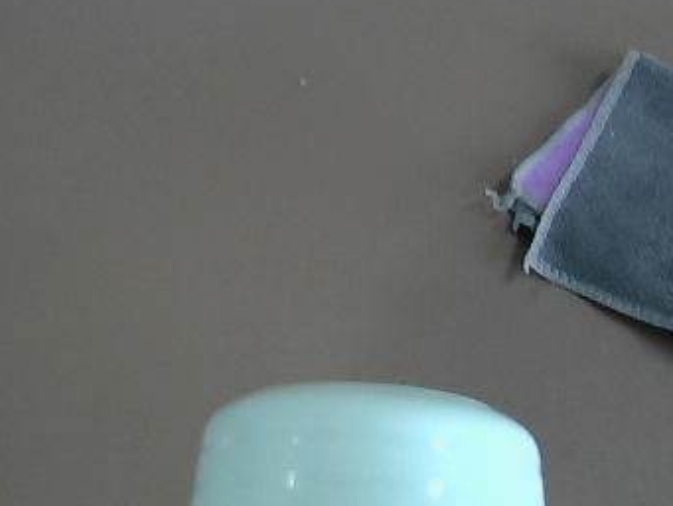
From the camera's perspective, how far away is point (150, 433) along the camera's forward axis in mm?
395

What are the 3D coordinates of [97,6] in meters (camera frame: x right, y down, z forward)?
(-0.135, -0.139, 0.514)

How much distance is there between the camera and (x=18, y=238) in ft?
1.443

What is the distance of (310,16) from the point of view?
1.690ft

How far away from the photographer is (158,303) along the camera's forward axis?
426mm

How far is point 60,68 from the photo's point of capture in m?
0.492

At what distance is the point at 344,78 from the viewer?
0.495 meters

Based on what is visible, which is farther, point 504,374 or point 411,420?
point 504,374

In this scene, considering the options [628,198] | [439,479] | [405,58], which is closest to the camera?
[439,479]

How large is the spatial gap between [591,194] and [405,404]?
339 millimetres

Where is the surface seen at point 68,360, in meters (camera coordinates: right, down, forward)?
(-0.123, 0.049, 0.410)

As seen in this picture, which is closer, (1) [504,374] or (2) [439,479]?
(2) [439,479]

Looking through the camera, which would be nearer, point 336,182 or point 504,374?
point 504,374

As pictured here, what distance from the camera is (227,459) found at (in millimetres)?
137

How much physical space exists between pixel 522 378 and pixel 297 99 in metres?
0.187

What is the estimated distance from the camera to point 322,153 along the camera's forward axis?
1.545 feet

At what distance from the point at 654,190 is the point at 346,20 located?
18.7cm

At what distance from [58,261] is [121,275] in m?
0.032

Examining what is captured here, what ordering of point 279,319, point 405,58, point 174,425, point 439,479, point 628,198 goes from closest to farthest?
point 439,479 < point 174,425 < point 279,319 < point 628,198 < point 405,58

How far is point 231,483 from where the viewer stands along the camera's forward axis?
5.27 inches

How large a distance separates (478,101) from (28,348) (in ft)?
0.857

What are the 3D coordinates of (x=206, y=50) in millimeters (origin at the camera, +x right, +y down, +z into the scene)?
(-72, -111, 501)

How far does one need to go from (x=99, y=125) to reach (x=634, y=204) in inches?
10.69
